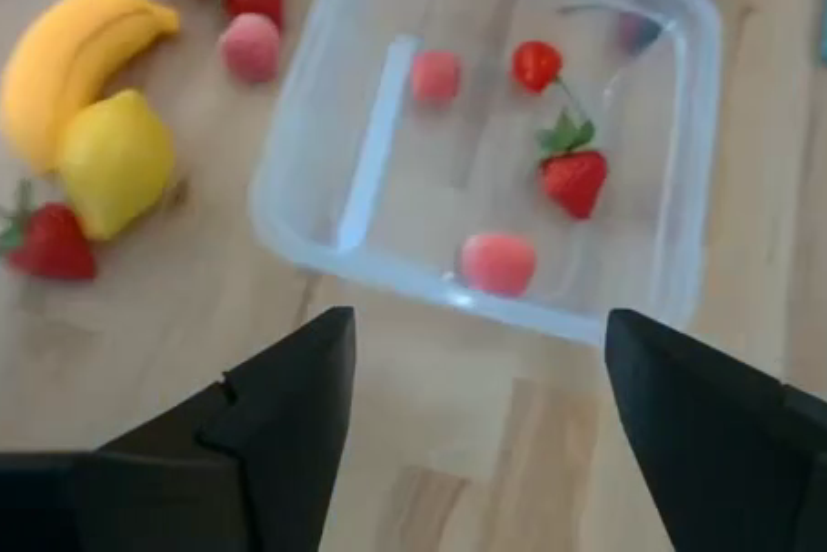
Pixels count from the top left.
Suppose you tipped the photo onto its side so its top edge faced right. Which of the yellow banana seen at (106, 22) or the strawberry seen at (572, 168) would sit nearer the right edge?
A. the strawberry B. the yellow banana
B
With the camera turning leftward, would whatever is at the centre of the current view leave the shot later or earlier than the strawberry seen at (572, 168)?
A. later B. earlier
A
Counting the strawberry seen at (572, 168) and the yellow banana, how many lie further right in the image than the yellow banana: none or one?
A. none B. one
B
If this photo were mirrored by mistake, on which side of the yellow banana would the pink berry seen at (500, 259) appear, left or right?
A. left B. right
A
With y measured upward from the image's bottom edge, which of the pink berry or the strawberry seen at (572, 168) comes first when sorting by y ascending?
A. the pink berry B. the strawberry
A
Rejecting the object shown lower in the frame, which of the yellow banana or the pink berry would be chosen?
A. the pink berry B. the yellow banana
B
